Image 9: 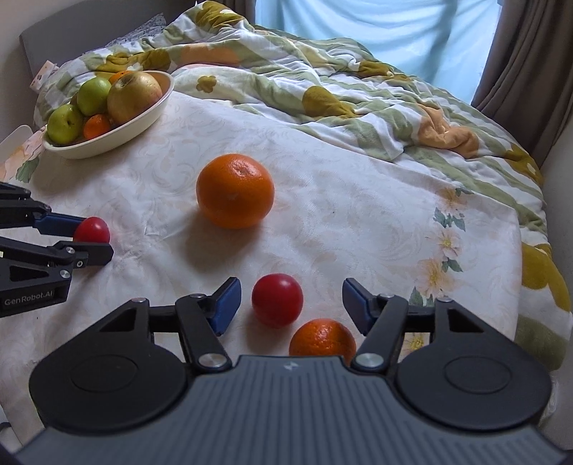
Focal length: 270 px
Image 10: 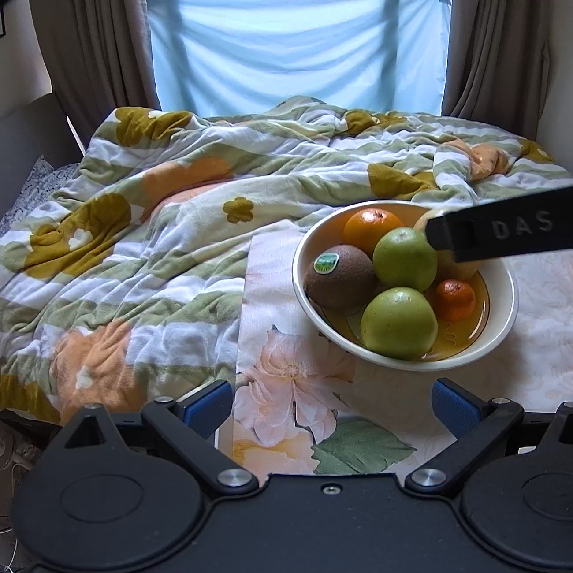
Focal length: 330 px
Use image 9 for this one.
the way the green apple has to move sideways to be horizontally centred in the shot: right.
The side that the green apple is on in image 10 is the right.
